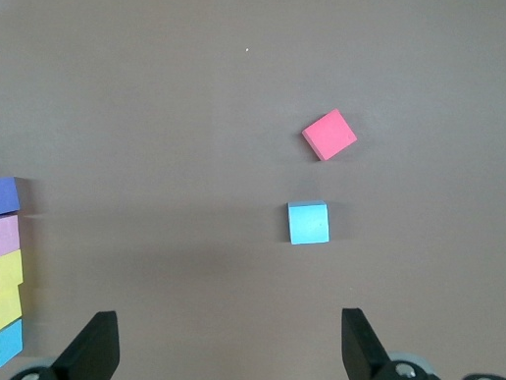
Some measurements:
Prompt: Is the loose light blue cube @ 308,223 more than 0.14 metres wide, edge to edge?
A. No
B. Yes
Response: A.

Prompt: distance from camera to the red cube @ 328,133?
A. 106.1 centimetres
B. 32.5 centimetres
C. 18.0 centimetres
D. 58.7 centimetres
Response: D.

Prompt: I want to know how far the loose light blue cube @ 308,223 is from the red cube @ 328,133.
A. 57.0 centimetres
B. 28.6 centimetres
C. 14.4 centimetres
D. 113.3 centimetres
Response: C.

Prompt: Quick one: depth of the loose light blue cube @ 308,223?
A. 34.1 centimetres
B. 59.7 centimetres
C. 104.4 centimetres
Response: B.

